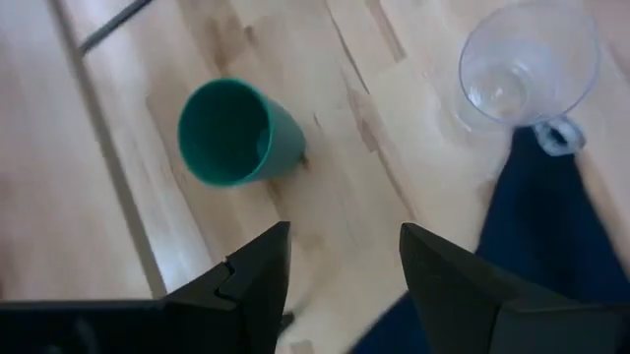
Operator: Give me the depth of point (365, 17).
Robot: approximately 29.2 cm
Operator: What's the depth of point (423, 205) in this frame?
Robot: approximately 28.1 cm
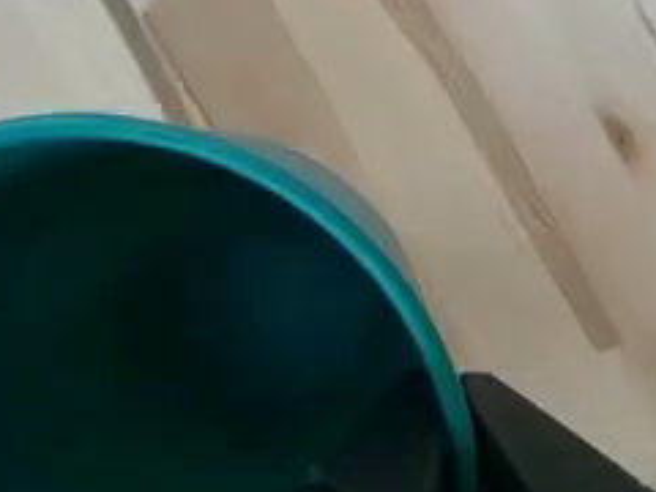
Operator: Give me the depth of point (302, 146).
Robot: approximately 36.7 cm
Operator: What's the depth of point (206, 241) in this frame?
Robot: approximately 14.8 cm
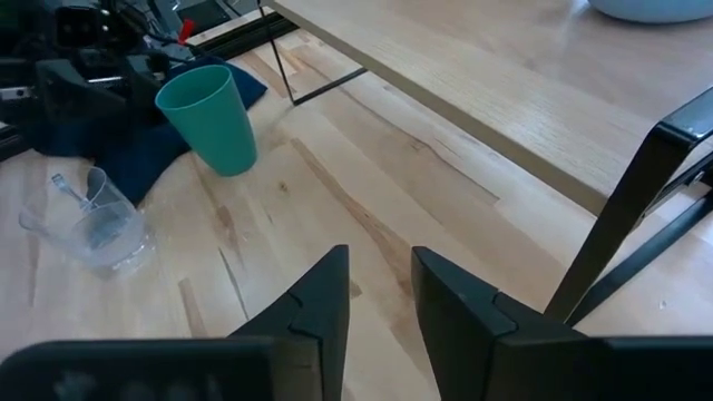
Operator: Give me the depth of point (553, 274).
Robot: approximately 26.7 cm
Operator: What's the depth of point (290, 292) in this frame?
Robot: approximately 7.4 cm
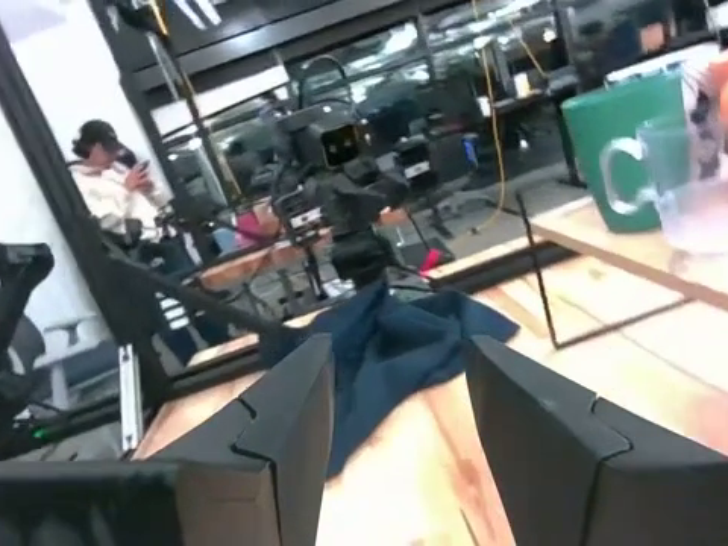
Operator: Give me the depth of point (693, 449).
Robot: approximately 6.2 cm
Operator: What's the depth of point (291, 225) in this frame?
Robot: approximately 51.3 cm
